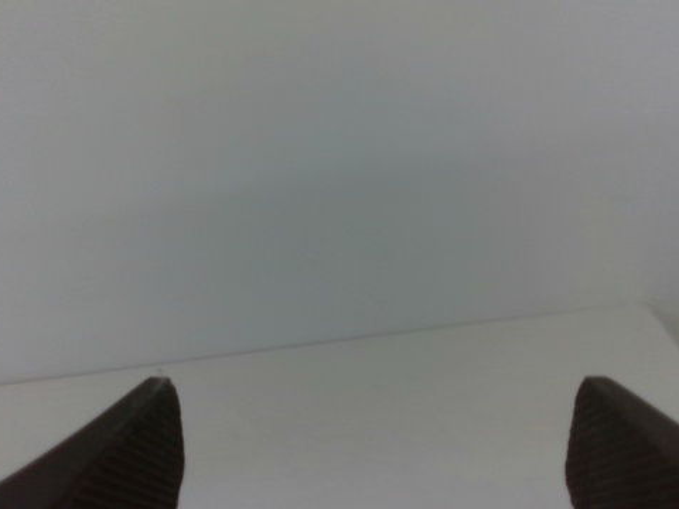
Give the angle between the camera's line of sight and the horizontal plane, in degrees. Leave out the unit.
23
